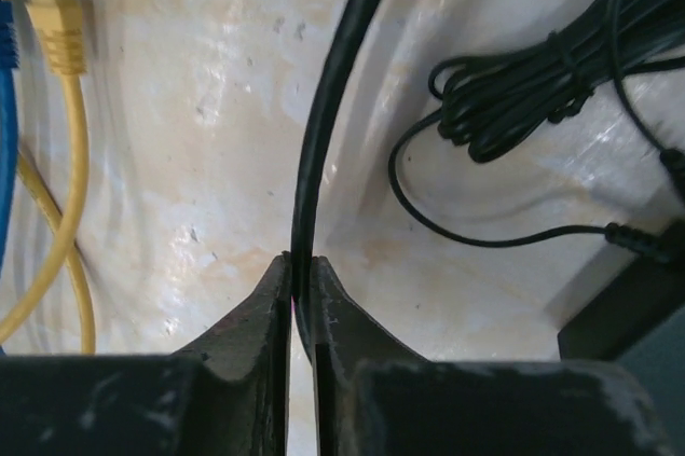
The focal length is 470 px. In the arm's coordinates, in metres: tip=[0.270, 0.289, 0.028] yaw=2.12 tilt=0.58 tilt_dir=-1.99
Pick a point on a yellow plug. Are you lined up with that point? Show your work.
Yellow plug: at (53, 8)
Going straight down, the gripper lands at: (318, 244)
Offset right in the picture ≈ -0.078 m
Offset up in the picture ≈ 0.075 m
Picture right, in the arm's axes = (cos(yaw), sin(yaw)) = (cos(2.12), sin(2.12)) = (-0.522, 0.853)
Picture up, in the arm's axes = (-sin(yaw), cos(yaw)) = (-0.853, -0.522)
Move = offset right × picture right + offset up × picture up = -0.078 × (-0.522, 0.853) + 0.075 × (-0.853, -0.522) = (-0.023, -0.106) m
Target = tip + move = (0.270, 0.289) + (-0.023, -0.106) = (0.247, 0.183) m
Distance to move = √((-0.023)² + (-0.106)²) = 0.108 m
Lined up (within 0.02 m)? 0.108 ≥ 0.02, so no
